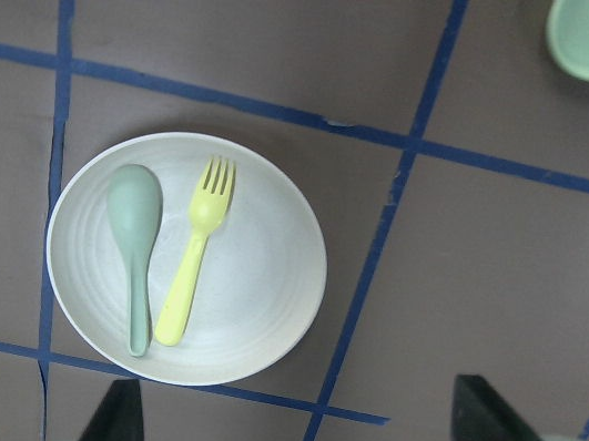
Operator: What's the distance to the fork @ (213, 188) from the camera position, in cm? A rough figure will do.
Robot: Depth: 37 centimetres.
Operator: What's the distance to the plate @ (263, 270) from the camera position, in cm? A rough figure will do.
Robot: Depth: 40 centimetres.
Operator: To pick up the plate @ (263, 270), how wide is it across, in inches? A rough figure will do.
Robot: Close to 8 inches.
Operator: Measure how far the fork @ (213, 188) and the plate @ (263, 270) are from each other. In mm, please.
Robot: Around 78 millimetres.
